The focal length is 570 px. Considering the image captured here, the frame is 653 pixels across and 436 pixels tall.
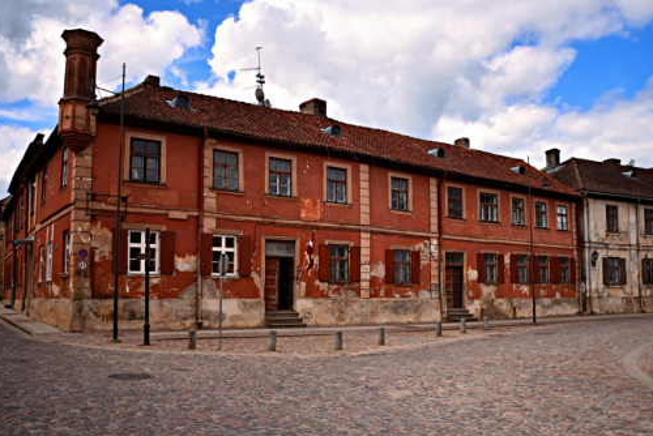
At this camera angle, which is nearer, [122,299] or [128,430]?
[128,430]

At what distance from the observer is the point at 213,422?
6.90m

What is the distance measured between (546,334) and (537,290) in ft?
37.8

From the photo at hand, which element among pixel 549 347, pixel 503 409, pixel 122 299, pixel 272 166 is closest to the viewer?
pixel 503 409

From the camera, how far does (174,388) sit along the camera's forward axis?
30.6ft

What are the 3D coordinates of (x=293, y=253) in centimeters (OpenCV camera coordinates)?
(-137, 151, 2388)

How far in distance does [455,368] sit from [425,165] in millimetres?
17301

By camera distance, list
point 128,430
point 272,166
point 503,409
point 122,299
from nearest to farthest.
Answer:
point 128,430 < point 503,409 < point 122,299 < point 272,166

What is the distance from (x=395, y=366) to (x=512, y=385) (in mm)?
3245

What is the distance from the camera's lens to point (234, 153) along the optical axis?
2306 centimetres

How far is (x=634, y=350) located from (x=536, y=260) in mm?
17215

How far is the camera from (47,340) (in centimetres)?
1695

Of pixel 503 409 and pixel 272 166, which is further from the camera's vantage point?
pixel 272 166

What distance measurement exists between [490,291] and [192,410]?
24287 millimetres

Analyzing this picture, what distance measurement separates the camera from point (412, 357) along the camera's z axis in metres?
14.1

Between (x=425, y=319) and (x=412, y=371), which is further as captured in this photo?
(x=425, y=319)

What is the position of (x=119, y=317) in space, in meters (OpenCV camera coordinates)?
(-7.02, 3.41, 19.50)

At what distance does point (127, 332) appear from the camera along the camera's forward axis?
19450 millimetres

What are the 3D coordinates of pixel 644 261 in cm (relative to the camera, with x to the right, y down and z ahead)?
(2037, 282, 3629)

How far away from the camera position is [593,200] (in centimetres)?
3506

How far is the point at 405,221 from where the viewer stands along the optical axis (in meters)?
27.1

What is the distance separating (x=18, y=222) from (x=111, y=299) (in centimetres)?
1764

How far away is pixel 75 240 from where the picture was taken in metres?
19.6
